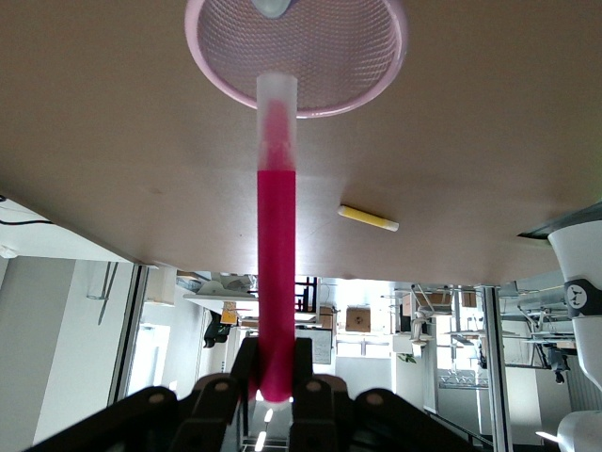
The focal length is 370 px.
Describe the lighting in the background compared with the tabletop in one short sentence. The background has bright windows and lights, while the tabletop is more dimly lit.
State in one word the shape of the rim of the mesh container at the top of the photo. Round
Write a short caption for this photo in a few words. Robot gripper holding a bright pink marker
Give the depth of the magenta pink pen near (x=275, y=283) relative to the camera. The depth is 13.4 centimeters.
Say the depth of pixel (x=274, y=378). That's 13.6 centimeters.
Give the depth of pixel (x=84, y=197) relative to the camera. Pixel (x=84, y=197) sits about 61.7 centimeters away.
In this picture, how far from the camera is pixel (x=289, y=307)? Depth: 13.7 centimeters.
